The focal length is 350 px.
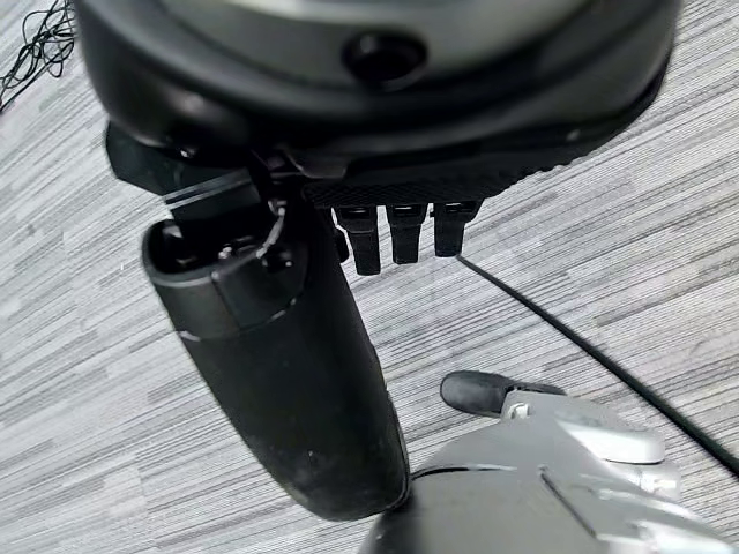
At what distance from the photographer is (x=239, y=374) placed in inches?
2.67

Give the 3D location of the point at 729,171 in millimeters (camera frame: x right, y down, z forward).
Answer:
(568, -184, 544)

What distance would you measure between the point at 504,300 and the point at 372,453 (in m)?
0.562

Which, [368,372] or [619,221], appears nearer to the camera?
[368,372]

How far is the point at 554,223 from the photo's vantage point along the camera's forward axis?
0.604 meters

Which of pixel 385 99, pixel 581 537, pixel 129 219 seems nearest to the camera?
pixel 385 99

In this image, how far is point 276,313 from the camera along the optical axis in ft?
0.212

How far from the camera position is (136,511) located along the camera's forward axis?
767 millimetres

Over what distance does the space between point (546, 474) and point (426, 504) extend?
0.330 ft

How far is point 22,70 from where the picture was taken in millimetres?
1114

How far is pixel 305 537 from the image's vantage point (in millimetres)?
649

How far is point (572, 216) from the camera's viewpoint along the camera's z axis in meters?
0.597

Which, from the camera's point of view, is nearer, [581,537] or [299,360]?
[299,360]

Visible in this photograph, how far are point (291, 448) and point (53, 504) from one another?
3.931 ft

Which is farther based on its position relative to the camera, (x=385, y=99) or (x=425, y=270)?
(x=425, y=270)

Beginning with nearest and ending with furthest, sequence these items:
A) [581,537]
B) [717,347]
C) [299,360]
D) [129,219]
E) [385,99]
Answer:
[385,99]
[299,360]
[581,537]
[717,347]
[129,219]

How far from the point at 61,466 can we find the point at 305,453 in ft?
3.774

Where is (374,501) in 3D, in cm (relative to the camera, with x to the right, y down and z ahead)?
(0.2, 5.7, 9.4)

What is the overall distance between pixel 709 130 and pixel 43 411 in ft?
5.073

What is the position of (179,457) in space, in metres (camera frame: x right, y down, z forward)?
(-0.398, 0.359, 0.746)

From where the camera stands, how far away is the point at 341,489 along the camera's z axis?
0.087 metres

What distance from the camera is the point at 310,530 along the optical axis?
647 mm

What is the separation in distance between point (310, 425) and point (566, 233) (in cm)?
64.0
